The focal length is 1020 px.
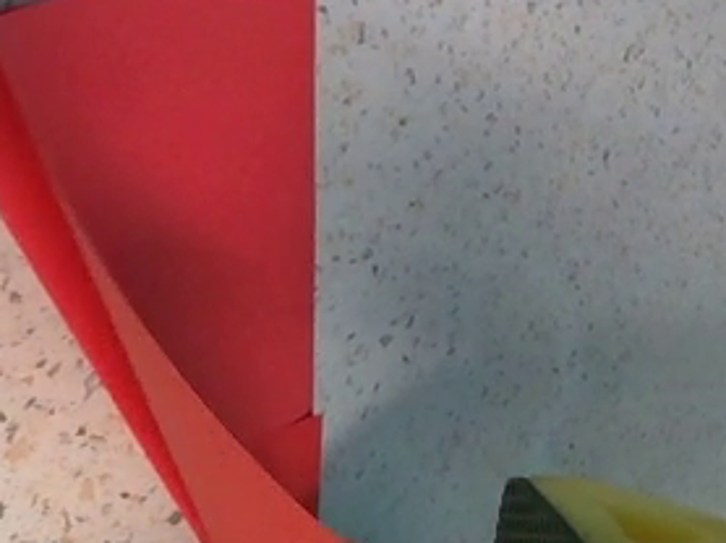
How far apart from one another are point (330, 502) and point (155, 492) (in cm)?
6.2

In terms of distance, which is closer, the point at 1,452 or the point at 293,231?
the point at 1,452

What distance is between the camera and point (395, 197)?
9.65 inches

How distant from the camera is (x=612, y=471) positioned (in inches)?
15.67

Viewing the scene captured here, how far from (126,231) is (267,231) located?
0.04 meters

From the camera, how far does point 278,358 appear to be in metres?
0.23

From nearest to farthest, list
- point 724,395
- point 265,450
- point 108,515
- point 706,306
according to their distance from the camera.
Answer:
point 108,515 < point 265,450 < point 706,306 < point 724,395

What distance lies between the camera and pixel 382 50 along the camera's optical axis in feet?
0.74

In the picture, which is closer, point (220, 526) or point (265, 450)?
point (220, 526)

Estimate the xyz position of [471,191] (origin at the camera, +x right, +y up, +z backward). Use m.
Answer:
(0.027, 0.021, -0.272)

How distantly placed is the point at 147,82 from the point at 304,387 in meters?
0.09

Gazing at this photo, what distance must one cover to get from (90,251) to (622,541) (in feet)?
0.37

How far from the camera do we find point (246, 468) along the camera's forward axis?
0.20 meters

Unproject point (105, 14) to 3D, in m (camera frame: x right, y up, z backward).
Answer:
(-0.043, 0.043, -0.163)

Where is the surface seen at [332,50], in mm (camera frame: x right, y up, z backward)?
(-6, 47, -214)

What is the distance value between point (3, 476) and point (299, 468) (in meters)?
0.08

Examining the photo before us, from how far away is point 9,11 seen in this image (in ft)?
0.49

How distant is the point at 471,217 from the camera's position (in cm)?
27.5

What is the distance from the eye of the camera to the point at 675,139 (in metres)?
0.37

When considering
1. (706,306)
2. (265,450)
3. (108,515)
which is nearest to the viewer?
(108,515)

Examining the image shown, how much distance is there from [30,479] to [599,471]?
0.25 m

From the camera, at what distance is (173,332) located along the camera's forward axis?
0.20 m
